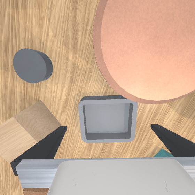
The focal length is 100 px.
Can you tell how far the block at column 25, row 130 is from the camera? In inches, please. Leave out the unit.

4.9

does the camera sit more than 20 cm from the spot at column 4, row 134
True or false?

false

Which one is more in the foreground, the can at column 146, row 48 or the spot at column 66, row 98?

can at column 146, row 48

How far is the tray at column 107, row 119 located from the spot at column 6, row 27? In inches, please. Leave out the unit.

8.2

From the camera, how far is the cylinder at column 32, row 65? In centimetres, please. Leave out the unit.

13.8

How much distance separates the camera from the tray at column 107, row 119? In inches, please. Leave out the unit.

7.2

